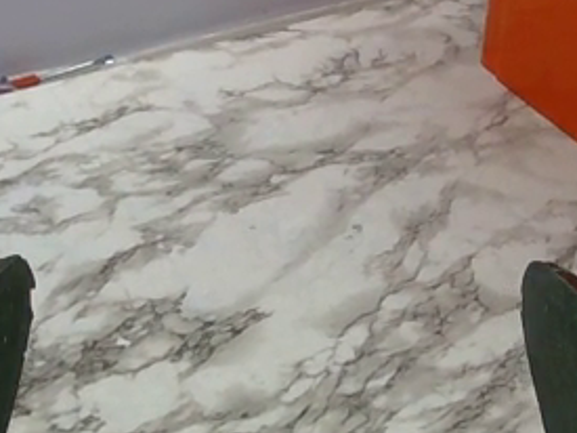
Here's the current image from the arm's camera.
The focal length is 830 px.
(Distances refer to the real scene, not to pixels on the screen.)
**Question:** Next, the distance between point column 364, row 352 and point column 391, row 1.
**Answer:** ~49 centimeters

**Question:** depth from camera for point column 405, row 141
**Answer:** ~67 centimeters

**Question:** Distance from point column 315, row 246 to point column 405, row 141?
**Answer:** ~15 centimeters

**Question:** Let me check the distance from point column 36, row 379 to point column 221, row 22.
**Answer:** ~45 centimeters

**Question:** From this vantage point, how far off is point column 221, row 22?
**Answer:** ~82 centimeters

**Question:** Pick the nearer of point column 391, row 1 and point column 248, row 169.
**Answer:** point column 248, row 169

